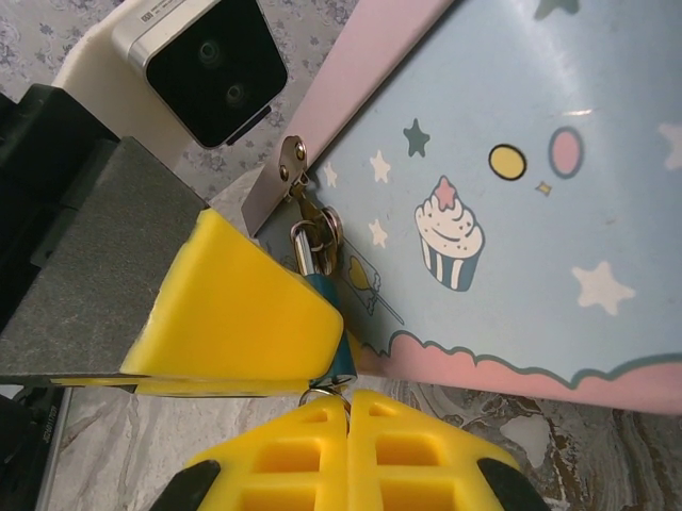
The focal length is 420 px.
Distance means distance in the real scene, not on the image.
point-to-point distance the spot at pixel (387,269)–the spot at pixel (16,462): 0.418 m
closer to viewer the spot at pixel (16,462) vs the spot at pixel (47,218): the spot at pixel (47,218)
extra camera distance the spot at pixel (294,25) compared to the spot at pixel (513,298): 0.547 m
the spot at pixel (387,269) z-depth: 0.094 m
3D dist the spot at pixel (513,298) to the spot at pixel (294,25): 0.658 m
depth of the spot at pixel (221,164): 0.654 m
